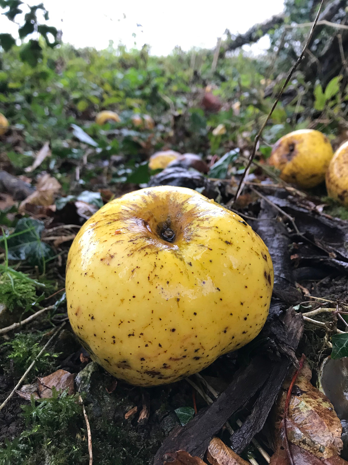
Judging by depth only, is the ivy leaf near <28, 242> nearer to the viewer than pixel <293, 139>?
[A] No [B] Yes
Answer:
[B]
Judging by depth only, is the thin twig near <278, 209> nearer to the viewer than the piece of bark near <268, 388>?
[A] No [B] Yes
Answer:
[A]
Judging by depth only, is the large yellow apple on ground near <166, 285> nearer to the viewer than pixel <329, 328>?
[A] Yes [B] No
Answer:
[A]
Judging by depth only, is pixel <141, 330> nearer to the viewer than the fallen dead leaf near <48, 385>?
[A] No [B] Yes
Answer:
[B]
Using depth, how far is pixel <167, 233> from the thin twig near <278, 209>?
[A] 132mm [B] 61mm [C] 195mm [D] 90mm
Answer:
[D]
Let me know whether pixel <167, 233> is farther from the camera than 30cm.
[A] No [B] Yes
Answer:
[A]
